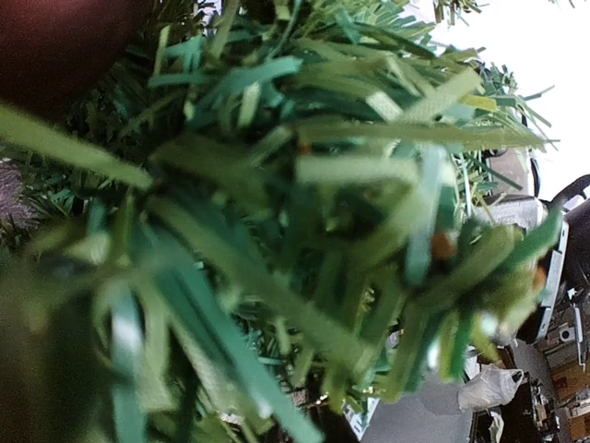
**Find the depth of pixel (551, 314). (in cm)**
11.1 cm from the camera.

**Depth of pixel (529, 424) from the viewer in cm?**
Approximately 208.8 cm.

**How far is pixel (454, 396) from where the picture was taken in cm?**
Its depth is about 66.9 cm.

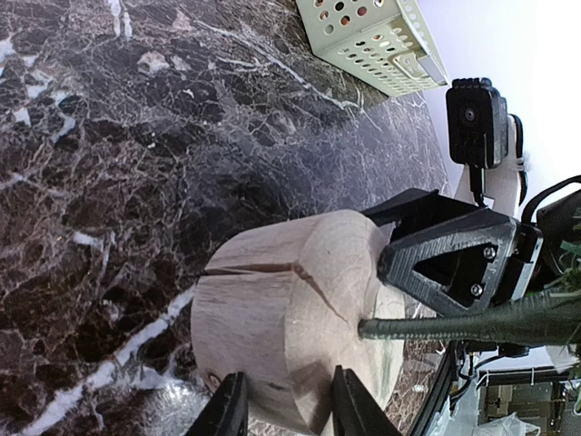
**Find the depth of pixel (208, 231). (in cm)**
12.9 cm from the camera.

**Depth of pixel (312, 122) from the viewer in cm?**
Approximately 20.8 cm.

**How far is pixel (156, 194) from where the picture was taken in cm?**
Its depth is about 11.3 cm.

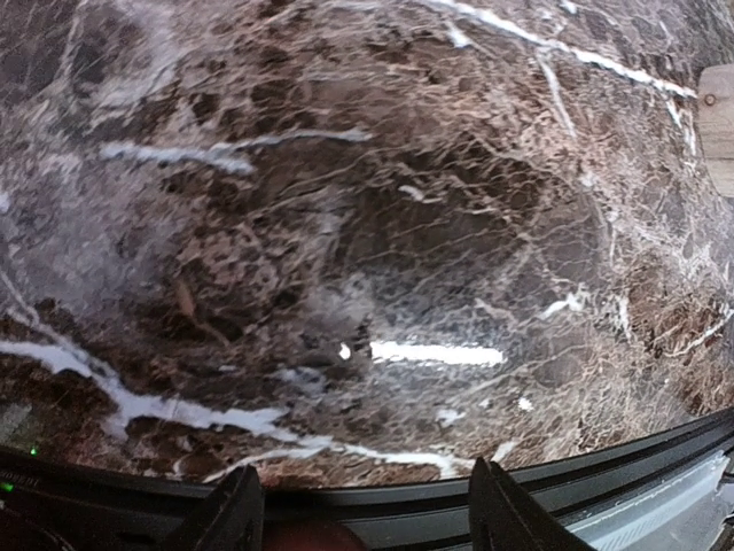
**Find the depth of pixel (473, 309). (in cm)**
14.0 cm from the camera.

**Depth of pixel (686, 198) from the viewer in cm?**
Approximately 17.5 cm.

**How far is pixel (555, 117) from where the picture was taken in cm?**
Its depth is about 13.7 cm.

